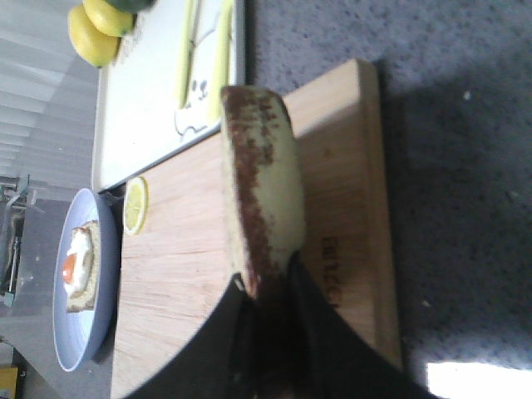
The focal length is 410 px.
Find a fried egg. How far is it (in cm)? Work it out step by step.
Pixel: (76, 266)
Endpoints: (71, 296), (84, 228)
Apparent size = sqrt((84 - 71)^2 + (296 - 228)^2) = 69 px
Physical size: about 9.0 cm
Distance = focal length * physical size / apparent size = 410 * 9.0 / 69 = 53.5 cm
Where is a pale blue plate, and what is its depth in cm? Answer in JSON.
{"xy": [80, 332], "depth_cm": 56.3}
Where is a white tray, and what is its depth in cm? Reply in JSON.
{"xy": [141, 129], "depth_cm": 47.7}
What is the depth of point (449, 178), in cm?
17.0
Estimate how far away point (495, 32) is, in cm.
16.5
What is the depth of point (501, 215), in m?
0.152
